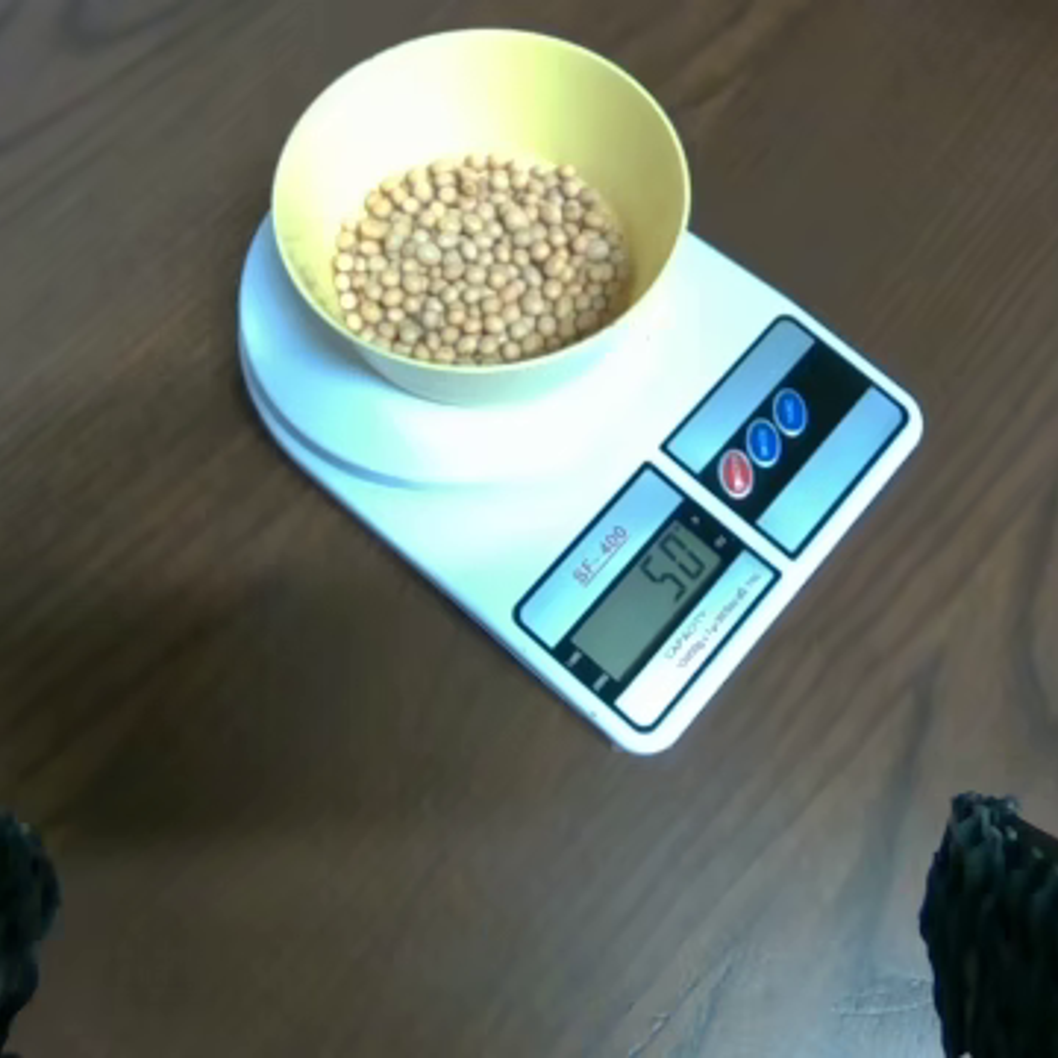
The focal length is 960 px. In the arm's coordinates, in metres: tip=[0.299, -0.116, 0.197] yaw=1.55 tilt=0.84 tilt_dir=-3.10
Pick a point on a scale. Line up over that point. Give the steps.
Scale: pixel (621, 512)
Going straight down, the gripper lands at: (533, 900)
Gap right in the image ~ 0.029 m
Gap up in the image ~ 0.114 m
Image right, in the arm's axes = (cos(yaw), sin(yaw)) = (cos(1.55), sin(1.55)) = (0.021, 1.000)
Image up, in the arm's axes = (-sin(yaw), cos(yaw)) = (-1.000, 0.021)
Move = gap right * image right + gap up * image up = 0.029 * (0.021, 1.000) + 0.114 * (-1.000, 0.021) = (-0.113, 0.031) m
New position = tip + move = (0.299, -0.116) + (-0.113, 0.031) = (0.186, -0.085) m
Length of the move = sqrt((-0.113)**2 + 0.031**2) = 0.117 m
Lined up to begin with (within 0.02 m)? 0.117 >= 0.02, so no
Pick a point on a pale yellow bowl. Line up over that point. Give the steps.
Pale yellow bowl: pixel (477, 89)
Going straight down, the gripper lands at: (533, 900)
Gap right in the image ~ -0.015 m
Gap up in the image ~ 0.239 m
Image right, in the arm's axes = (cos(yaw), sin(yaw)) = (cos(1.55), sin(1.55)) = (0.021, 1.000)
Image up, in the arm's axes = (-sin(yaw), cos(yaw)) = (-1.000, 0.021)
Move = gap right * image right + gap up * image up = -0.015 * (0.021, 1.000) + 0.239 * (-1.000, 0.021) = (-0.239, -0.010) m
New position = tip + move = (0.299, -0.116) + (-0.239, -0.010) = (0.060, -0.126) m
Length of the move = sqrt((-0.239)**2 + (-0.010)**2) = 0.239 m
Lined up to begin with (within 0.02 m)? 0.239 >= 0.02, so no
